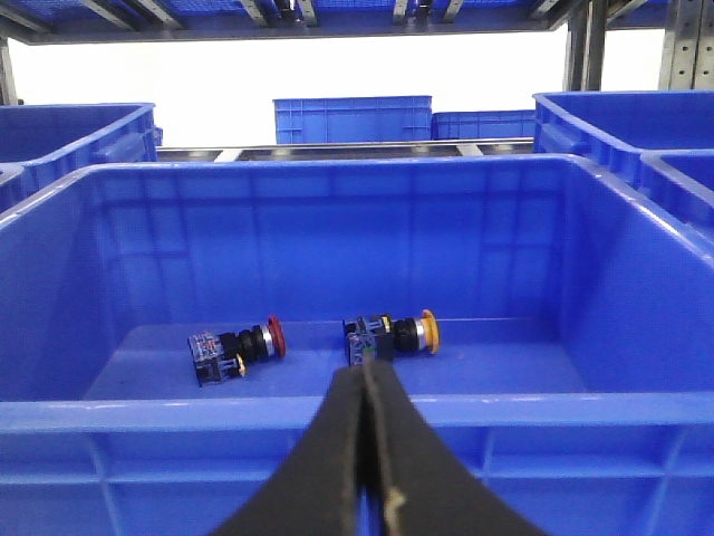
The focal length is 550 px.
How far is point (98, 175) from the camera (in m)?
0.470
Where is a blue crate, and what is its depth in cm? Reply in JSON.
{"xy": [368, 117], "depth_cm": 151.1}
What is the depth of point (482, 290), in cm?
51.8
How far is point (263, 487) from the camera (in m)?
0.073
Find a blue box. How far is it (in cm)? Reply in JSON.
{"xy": [566, 385], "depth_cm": 44.2}
